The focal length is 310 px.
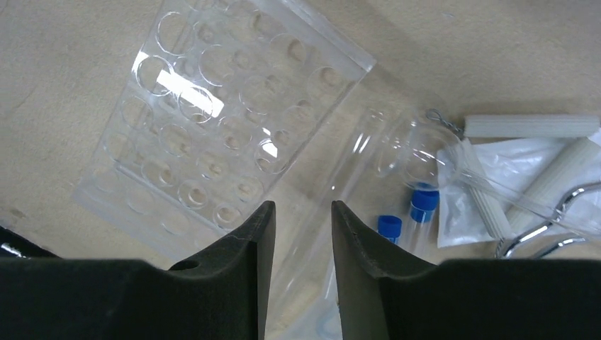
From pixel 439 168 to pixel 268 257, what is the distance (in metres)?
0.100

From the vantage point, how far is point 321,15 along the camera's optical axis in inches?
5.38

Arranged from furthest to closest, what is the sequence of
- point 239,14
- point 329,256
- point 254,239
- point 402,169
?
point 329,256, point 402,169, point 239,14, point 254,239

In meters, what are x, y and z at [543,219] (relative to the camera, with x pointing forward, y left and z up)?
(0.160, -0.125, -0.023)

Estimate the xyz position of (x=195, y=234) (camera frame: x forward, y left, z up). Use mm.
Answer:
(191, 69, -37)

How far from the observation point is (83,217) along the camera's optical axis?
0.634 ft

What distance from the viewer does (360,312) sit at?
0.233 ft

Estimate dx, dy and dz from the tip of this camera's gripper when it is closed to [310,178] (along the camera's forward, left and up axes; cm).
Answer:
(2.0, -0.4, 1.3)

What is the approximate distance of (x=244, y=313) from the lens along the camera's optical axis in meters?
0.075

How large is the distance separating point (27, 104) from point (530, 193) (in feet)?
0.887

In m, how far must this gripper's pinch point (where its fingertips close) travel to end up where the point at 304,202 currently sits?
0.027

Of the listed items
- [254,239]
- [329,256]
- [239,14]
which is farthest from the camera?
[329,256]

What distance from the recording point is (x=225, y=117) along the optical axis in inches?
6.27

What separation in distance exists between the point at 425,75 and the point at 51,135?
20.3 centimetres

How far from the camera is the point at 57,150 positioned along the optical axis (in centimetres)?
17.5

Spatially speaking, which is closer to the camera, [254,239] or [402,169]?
[254,239]

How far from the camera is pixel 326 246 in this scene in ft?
0.614

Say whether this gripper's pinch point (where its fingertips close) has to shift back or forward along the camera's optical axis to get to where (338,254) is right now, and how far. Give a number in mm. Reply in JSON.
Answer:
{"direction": "back", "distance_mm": 35}

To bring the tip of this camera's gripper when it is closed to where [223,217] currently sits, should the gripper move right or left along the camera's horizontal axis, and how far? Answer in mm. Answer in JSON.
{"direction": "left", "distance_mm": 48}

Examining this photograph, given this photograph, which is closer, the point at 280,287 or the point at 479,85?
the point at 479,85

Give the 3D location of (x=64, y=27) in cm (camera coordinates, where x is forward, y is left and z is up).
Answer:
(14.7, 11.7, 7.2)

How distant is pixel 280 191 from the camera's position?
174 mm

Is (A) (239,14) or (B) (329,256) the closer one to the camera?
(A) (239,14)

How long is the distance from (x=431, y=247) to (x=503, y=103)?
87 mm

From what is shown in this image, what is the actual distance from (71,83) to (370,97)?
0.505 ft

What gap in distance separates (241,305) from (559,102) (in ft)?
0.544

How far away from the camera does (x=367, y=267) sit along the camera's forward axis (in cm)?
7.0
